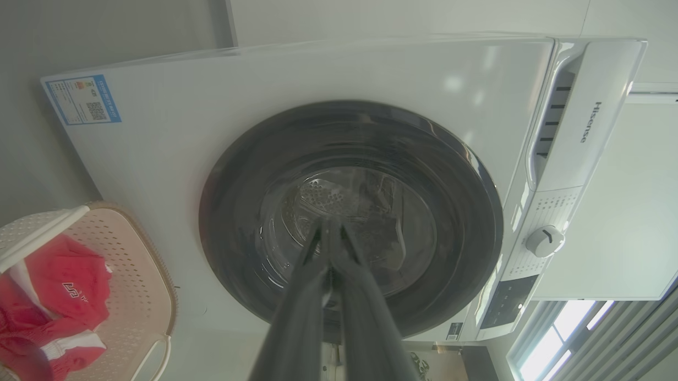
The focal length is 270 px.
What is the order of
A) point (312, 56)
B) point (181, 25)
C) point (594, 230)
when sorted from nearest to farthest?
point (312, 56) → point (594, 230) → point (181, 25)

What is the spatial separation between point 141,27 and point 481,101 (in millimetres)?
787

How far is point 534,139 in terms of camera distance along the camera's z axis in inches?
14.59

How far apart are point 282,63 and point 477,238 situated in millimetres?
378

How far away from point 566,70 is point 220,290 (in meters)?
0.716

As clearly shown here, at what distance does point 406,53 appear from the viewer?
33.6 centimetres

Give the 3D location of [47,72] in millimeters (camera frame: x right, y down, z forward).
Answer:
(-496, -202, 435)

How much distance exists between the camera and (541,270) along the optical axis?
485mm

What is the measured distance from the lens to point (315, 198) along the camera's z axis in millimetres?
492

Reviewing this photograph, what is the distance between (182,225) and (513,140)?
1.882ft

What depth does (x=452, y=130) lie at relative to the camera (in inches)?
14.68

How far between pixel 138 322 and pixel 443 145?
2.088 feet

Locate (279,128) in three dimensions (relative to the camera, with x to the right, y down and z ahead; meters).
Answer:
(-0.079, -0.083, 0.368)

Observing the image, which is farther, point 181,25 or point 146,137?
point 181,25

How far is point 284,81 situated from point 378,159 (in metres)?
0.167

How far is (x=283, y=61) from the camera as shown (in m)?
0.352

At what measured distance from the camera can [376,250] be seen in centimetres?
52.5

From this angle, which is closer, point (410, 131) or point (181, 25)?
point (410, 131)

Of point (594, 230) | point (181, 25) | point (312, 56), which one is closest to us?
point (312, 56)

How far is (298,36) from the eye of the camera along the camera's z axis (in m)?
0.950

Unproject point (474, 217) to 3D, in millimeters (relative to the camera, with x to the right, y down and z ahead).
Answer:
(203, 42, 403)

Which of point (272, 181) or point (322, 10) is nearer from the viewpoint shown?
point (272, 181)

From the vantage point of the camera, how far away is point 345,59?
1.132 ft
